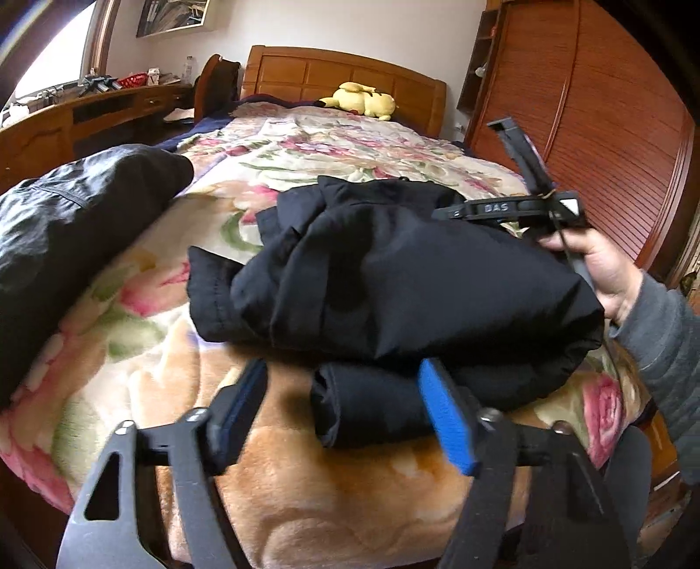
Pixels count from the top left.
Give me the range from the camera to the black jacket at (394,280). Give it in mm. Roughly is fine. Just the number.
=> 123
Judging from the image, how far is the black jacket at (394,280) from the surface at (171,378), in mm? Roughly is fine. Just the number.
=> 128
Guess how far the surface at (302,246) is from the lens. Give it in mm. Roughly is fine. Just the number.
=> 115
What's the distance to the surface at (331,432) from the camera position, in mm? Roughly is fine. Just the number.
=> 108
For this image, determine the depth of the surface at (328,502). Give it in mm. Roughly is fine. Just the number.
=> 92
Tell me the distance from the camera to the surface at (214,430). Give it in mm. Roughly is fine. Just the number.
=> 65
